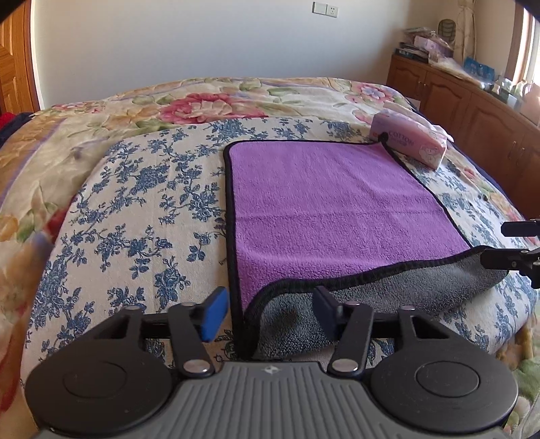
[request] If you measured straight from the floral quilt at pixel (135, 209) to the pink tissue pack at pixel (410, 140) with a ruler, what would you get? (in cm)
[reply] 45.8 centimeters.
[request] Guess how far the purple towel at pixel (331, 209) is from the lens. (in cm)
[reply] 26.2 centimeters.
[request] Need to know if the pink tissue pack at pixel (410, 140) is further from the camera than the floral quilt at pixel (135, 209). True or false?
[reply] True.
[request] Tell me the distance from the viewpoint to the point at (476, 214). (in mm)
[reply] 309 millimeters.
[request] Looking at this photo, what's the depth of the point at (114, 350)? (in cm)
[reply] 5.9 centimeters.
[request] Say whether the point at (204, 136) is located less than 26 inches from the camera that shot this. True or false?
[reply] True.
